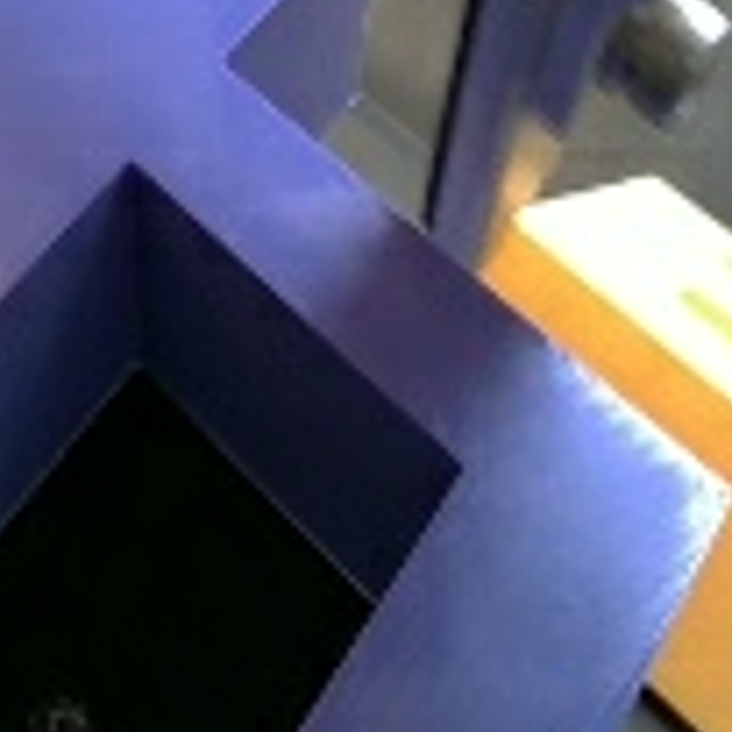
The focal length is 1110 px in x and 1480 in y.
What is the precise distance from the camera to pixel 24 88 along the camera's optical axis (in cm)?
12.0

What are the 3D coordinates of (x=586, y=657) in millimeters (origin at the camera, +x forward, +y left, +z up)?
(101, -18, -18)

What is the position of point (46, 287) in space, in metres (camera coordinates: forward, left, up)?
(0.115, 0.034, 0.006)

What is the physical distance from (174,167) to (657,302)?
179 millimetres

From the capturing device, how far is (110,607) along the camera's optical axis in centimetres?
16.0

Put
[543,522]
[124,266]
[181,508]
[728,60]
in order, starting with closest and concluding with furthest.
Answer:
1. [543,522]
2. [124,266]
3. [181,508]
4. [728,60]

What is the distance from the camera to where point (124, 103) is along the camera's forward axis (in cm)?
12.2

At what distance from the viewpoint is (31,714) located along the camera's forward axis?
14.1 centimetres

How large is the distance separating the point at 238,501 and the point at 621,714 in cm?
6.6

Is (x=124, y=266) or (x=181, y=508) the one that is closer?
(x=124, y=266)

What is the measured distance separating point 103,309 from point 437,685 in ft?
0.174

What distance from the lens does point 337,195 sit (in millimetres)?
120

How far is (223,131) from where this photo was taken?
122 millimetres

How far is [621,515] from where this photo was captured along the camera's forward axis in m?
0.108

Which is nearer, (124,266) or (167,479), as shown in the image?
(124,266)

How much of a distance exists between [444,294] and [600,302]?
144mm

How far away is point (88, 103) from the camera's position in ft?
0.396

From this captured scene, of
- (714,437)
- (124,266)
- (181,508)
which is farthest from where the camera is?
(714,437)

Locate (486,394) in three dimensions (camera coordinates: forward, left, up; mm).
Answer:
(112, -11, -2)

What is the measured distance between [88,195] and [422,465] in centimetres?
4.0

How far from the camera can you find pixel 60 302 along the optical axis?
0.119 meters

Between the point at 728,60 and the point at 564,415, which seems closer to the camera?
the point at 564,415

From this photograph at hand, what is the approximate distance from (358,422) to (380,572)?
16mm
